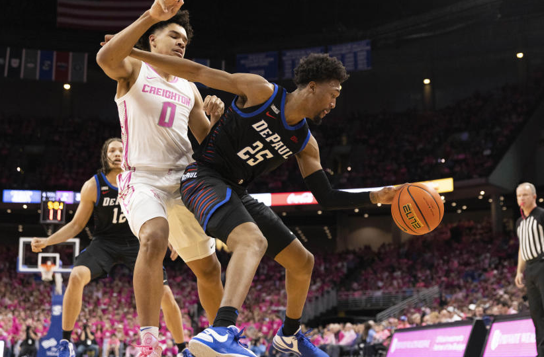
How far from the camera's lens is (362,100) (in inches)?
1067

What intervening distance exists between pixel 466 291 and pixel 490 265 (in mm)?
1886

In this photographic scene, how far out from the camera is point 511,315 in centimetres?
795

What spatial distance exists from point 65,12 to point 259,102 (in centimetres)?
1962

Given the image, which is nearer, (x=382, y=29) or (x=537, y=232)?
(x=537, y=232)

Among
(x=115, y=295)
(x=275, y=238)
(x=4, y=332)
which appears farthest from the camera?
(x=115, y=295)

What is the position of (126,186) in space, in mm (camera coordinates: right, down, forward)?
(-872, 46, 3666)

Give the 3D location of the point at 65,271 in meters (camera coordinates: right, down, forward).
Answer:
(-3.94, 1.77, 11.67)

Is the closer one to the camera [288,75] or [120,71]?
[120,71]

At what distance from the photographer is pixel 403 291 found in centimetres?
1992

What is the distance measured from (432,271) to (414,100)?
322 inches

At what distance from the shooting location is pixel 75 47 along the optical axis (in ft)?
81.5

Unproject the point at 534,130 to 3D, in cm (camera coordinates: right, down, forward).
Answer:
(955, -175, 2231)

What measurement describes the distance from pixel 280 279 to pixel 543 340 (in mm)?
16505

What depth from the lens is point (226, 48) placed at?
25.9m

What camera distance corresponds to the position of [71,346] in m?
5.21

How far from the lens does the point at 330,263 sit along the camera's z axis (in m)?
24.1

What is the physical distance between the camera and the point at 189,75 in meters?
3.33

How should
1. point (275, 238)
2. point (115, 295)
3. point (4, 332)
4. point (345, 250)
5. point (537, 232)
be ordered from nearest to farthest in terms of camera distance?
point (275, 238) → point (537, 232) → point (4, 332) → point (115, 295) → point (345, 250)

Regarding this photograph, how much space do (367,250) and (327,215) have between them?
3.16m

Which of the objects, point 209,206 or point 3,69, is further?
point 3,69

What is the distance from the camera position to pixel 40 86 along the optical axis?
1056 inches

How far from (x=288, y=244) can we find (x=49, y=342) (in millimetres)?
9440
